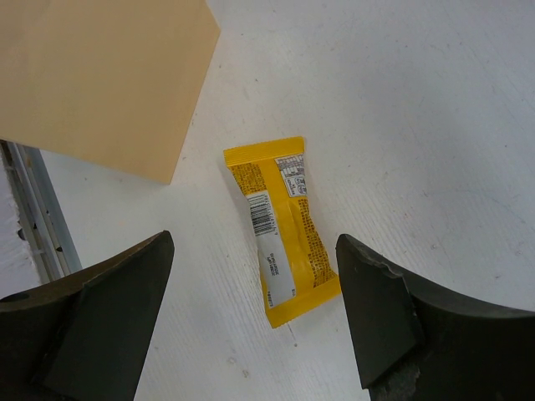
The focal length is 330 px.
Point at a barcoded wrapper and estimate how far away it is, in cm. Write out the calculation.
Position in the image: (282, 232)
Edge pixels: (262, 142), (304, 312)
Span in pixels = sqrt((304 - 262)^2 + (312 - 142)^2) = 175 px
Actual span ≈ 13.5 cm
Depth = focal length * actual span / span in pixels = 330 * 13.5 / 175 = 25.5 cm
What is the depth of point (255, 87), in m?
0.286
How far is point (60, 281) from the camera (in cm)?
9.0
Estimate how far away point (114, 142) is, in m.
0.219
